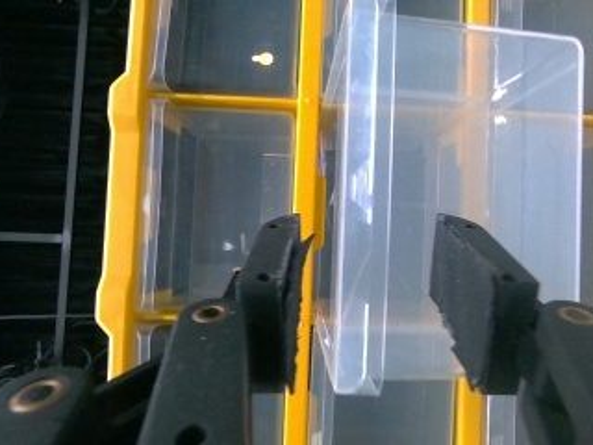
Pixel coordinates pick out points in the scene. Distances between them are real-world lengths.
The direct distance between the spot at pixel <41, 243> and the spot at pixel <256, 41> works out to 2113 millimeters.
In the comparison between the spot at pixel <45, 217> and the spot at pixel <275, 251>, the closer to the camera is the spot at pixel <275, 251>.
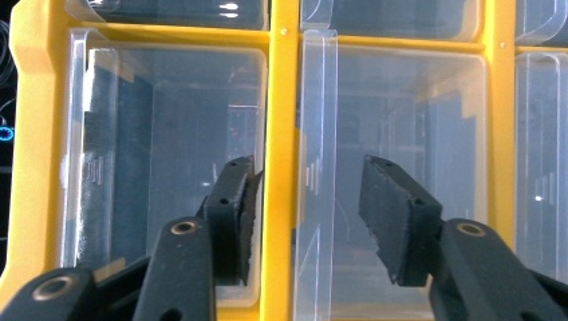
The direct distance between the spot at pixel <409, 253> and the yellow divider at <281, 134> works out to 67 millimeters.
In the comparison between the spot at pixel <409, 253> and the spot at pixel <440, 194>, the closer to the camera is the spot at pixel <409, 253>.
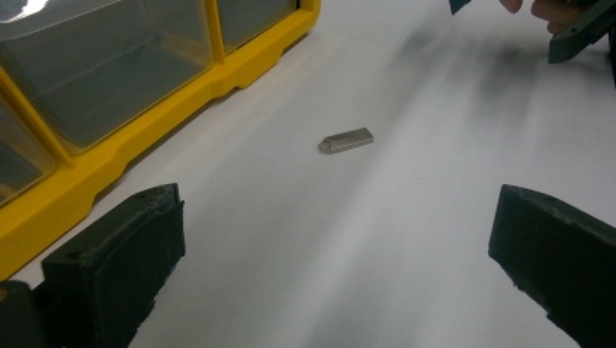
The direct distance between the short bar at <347, 139> and the spot at pixel <23, 208> works out to 184 millimeters.
In the comparison between the short bar at <347, 139> and the spot at pixel <480, 321>, the closer to the camera is the spot at pixel <480, 321>.
